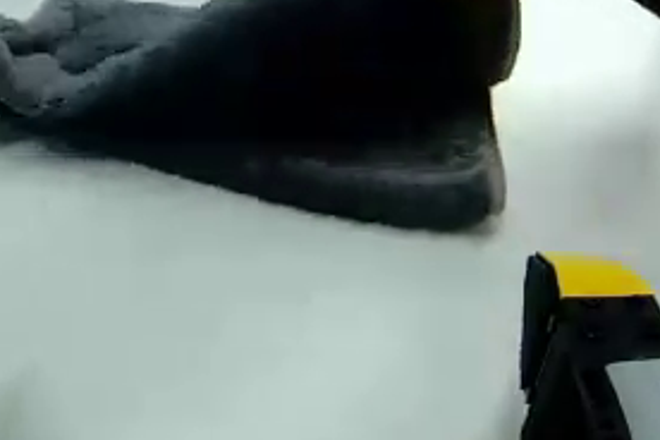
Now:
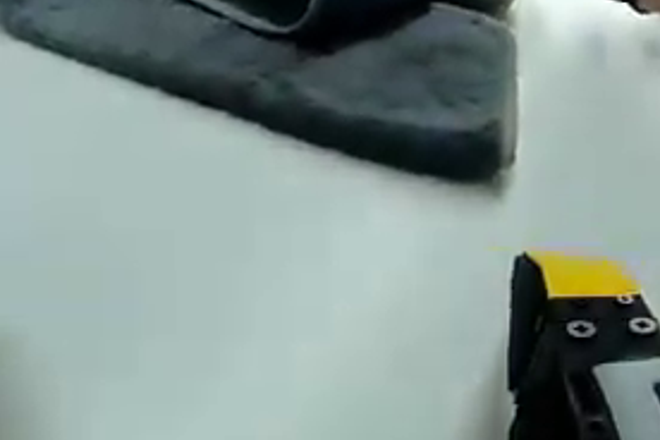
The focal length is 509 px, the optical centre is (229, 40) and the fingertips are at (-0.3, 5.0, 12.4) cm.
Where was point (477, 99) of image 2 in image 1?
[464, 152]
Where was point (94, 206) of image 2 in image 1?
[86, 269]
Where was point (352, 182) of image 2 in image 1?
[342, 240]
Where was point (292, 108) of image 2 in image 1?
[282, 174]
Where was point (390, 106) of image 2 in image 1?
[378, 165]
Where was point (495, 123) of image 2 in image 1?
[482, 174]
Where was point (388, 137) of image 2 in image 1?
[377, 194]
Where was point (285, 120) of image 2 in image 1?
[275, 188]
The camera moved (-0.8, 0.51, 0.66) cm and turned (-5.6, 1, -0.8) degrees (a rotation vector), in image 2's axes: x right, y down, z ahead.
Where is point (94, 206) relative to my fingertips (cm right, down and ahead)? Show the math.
Match in image 1: (86, 269)
Lens distortion: too large to triangulate
Estimated depth ~ 17.8 cm
Right of the camera ~ -5.0 cm
Down from the camera ~ 6.2 cm
Offset = (right, down, depth) - fingertips = (-5.0, 6.2, 17.8) - (-0.3, 5.0, 12.4) = (-4.7, 1.2, 5.4) cm
Between the fingers? no
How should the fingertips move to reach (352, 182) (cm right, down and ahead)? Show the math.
Match in image 1: (342, 240)
Lens distortion: noticeable, but triangulation still works here
With the camera's turn undone = (342, 240) rotated by (5.6, -1, 0.8) degrees = (327, 185)
Disparity in x = 327 - 352 = -25 px
Pixels from centre = 327 - 229 = 98 px
Depth = (focal length * move right - pixels from centre * move ahead) / disparity = (509 * (-0.8) - 98 * 0.66) / (-25) = (-407.2 - 64.68) / (-25) = -471.88 / (-25) = 18.9 cm
Right of the camera ~ 4.8 cm
Down from the camera ~ 5.5 cm
Offset = (right, down, depth) - fingertips = (4.8, 5.5, 18.9) - (-0.3, 5.0, 12.4) = (5.1, 0.5, 6.5) cm
Between the fingers? no
